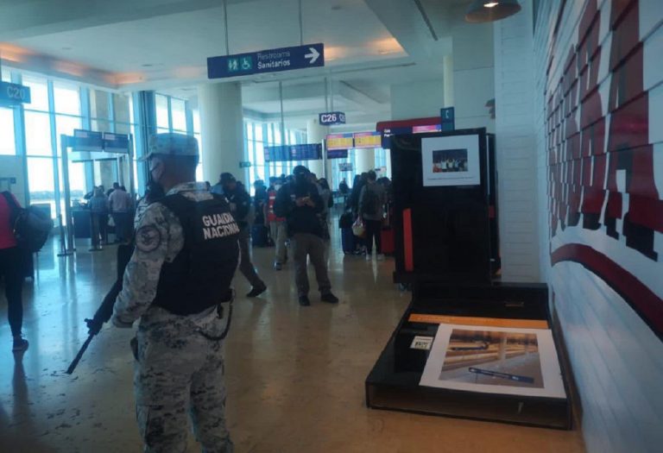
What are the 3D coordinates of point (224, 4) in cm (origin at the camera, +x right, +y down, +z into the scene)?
(-161, -333, 805)

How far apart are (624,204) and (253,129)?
25572mm

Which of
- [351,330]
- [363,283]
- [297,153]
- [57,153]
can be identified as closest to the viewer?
[351,330]

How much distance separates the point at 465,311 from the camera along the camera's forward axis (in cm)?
429

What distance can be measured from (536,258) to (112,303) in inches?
177

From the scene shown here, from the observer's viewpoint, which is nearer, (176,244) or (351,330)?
(176,244)

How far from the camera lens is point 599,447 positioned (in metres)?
2.05

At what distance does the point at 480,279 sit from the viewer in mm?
5223

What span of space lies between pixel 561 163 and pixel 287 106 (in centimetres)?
2047

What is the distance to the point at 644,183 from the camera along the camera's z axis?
1.17 m

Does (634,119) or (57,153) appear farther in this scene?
(57,153)

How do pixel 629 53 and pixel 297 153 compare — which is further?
pixel 297 153

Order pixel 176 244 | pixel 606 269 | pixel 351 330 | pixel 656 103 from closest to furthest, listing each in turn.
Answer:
pixel 656 103 → pixel 606 269 → pixel 176 244 → pixel 351 330

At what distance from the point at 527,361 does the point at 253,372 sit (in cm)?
192

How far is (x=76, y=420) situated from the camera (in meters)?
3.24

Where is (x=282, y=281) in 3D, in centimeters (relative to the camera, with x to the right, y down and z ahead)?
(-68, 77, 748)

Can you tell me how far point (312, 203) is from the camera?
5.84 meters

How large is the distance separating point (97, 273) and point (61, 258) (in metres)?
2.80

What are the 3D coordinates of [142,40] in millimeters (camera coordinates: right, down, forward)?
(-4206, -4120, 11898)

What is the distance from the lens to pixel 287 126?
30.4 metres

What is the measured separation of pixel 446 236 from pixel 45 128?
576 inches

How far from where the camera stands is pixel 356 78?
56.7ft

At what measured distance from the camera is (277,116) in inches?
993
